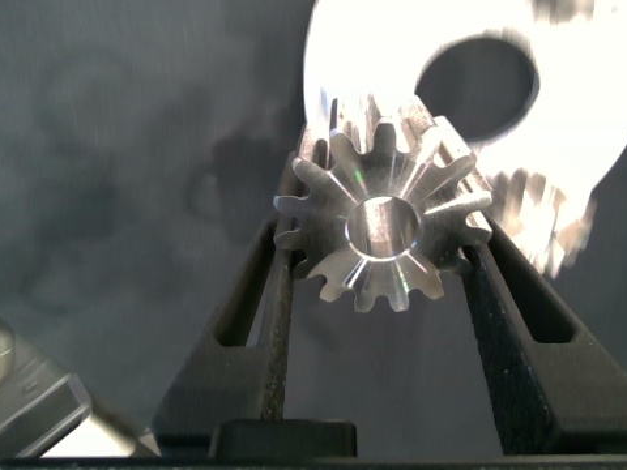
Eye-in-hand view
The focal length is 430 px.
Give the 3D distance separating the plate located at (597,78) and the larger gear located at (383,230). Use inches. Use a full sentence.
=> A straight line from the plate located at (597,78) to the larger gear located at (383,230) would be 5.2 inches long.
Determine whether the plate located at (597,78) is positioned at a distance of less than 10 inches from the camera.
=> yes
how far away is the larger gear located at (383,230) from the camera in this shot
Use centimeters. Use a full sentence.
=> The range from the camera to the larger gear located at (383,230) is 9.7 centimeters.
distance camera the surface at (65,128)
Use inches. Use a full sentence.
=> Relative to the camera, the surface at (65,128) sits at a depth of 7.5 inches.
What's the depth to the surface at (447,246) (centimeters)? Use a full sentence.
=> The camera is separated from the surface at (447,246) by 9.7 centimeters.
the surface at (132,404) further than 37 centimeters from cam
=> no
